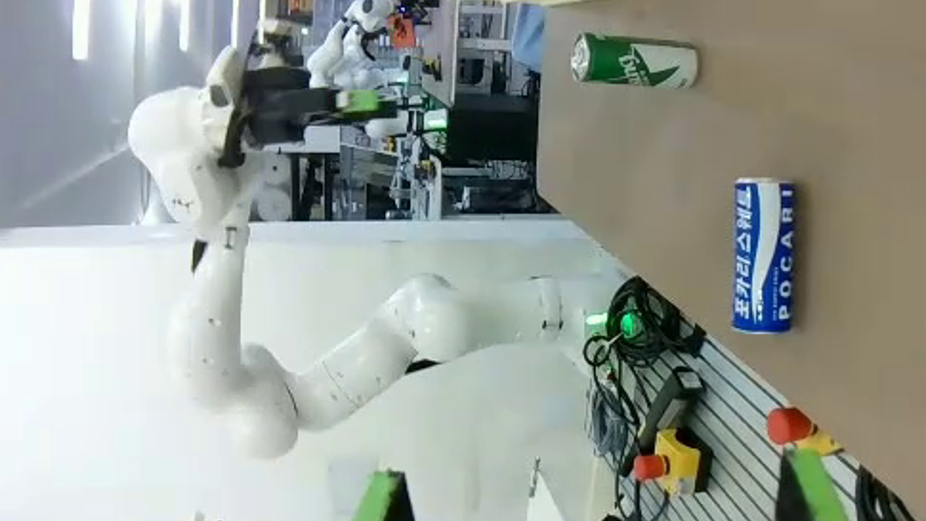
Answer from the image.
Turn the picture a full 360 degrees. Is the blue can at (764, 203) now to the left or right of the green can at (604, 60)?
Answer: right
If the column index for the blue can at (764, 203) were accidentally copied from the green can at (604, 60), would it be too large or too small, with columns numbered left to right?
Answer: too small
